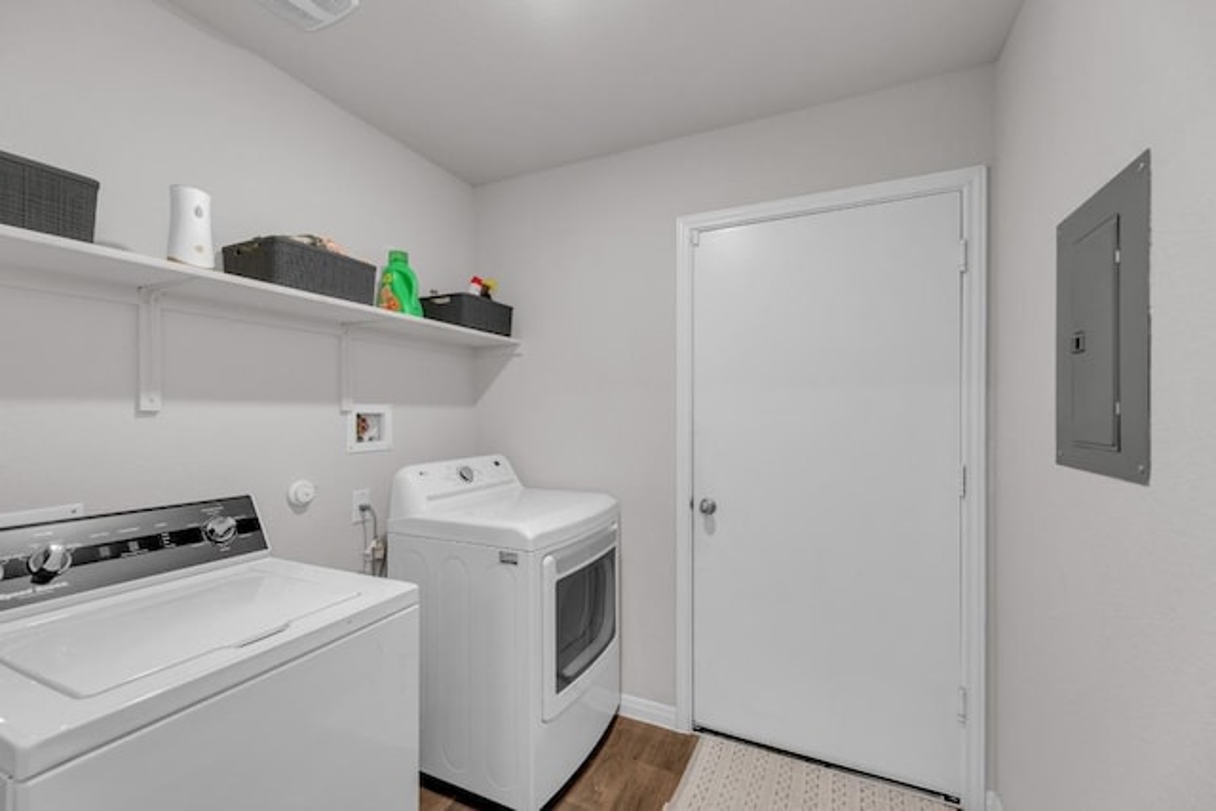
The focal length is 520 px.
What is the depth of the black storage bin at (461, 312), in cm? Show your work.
Edge pixels: (420, 299), (513, 320)
Physical size ≈ 39.9 cm
Size in pixels = √((513 - 420)² + (320 - 299)²) = 95 px
Depth = focal length · physical size / size in pixels = 520 · 39.9 / 95 = 218.4 cm
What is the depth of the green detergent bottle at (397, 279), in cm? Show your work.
Edge pixels: (400, 250), (400, 313)
Physical size ≈ 24.0 cm
Size in pixels = 313 - 250 = 63 px
Depth = focal length · physical size / size in pixels = 520 · 24.0 / 63 = 198.1 cm
